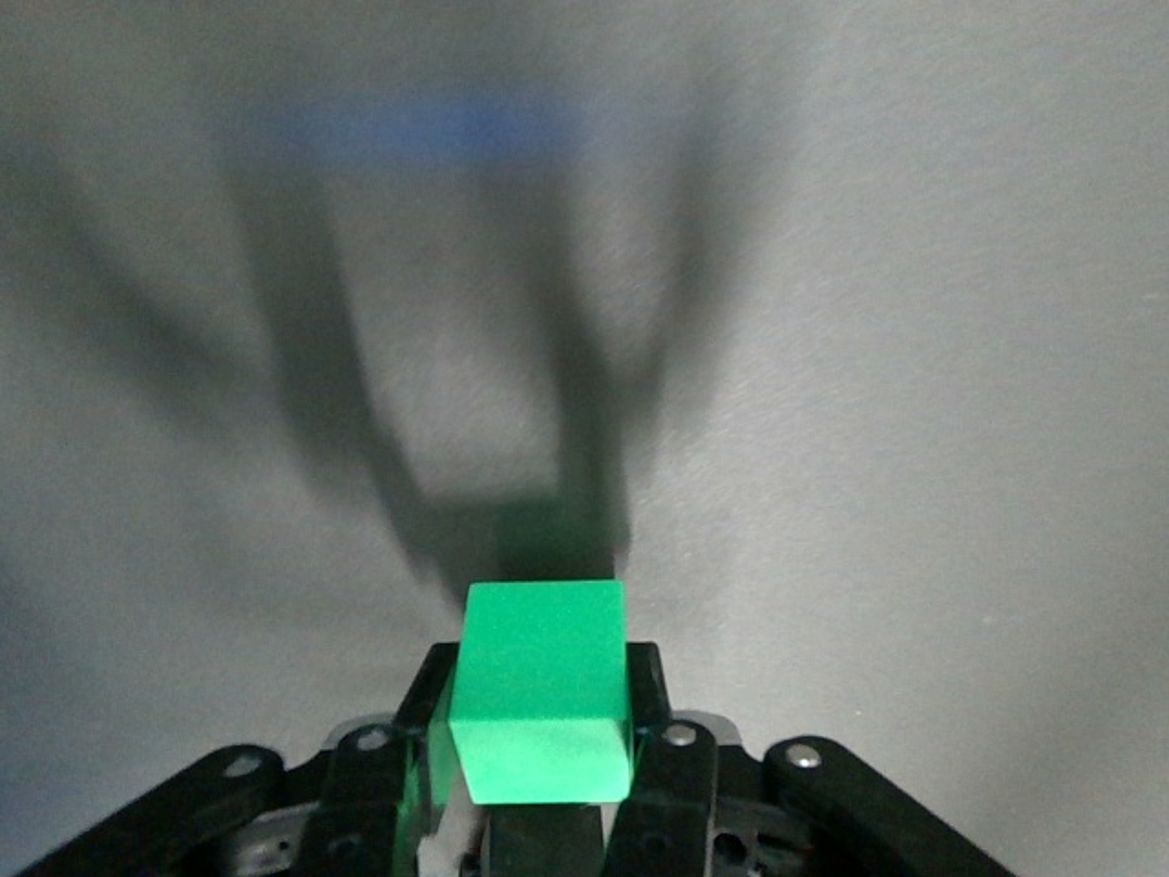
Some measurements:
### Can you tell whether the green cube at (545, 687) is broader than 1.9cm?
Yes.

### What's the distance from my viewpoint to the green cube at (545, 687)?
Estimated at 0.140m.

